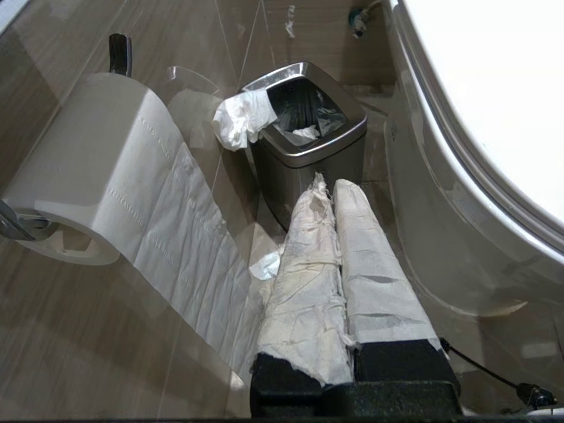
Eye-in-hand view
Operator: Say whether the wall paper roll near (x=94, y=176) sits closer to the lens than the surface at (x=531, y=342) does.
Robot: Yep.
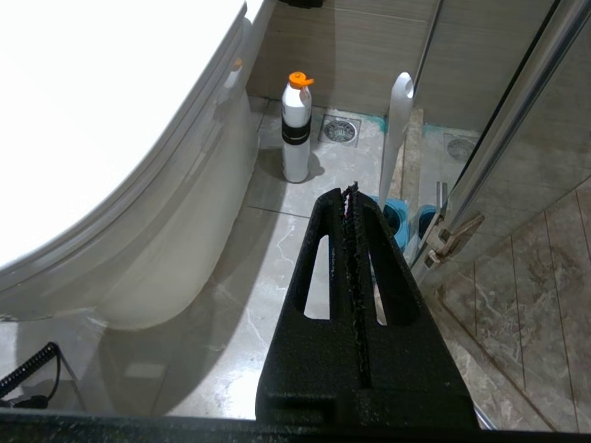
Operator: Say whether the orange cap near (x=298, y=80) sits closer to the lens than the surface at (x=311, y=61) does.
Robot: Yep.
